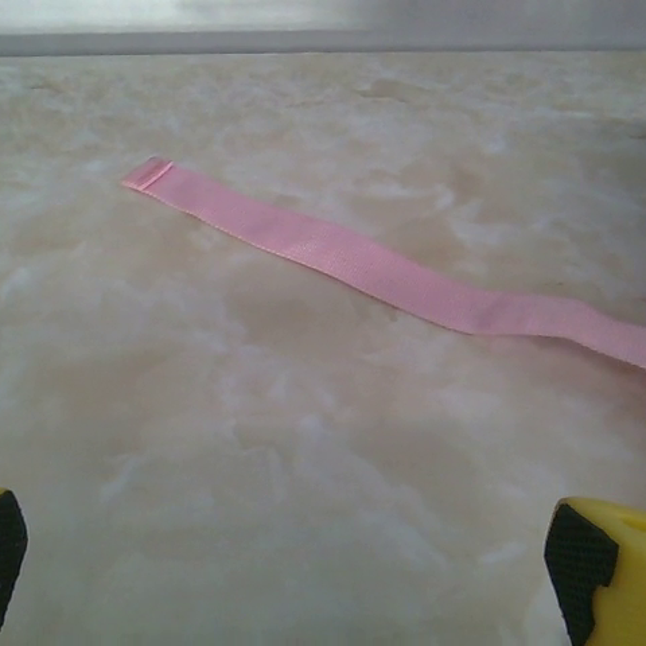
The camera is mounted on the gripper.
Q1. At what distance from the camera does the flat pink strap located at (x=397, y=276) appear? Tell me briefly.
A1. Approximately 22.6cm.

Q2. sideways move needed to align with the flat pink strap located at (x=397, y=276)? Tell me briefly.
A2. It comes to 4.8cm to the right.

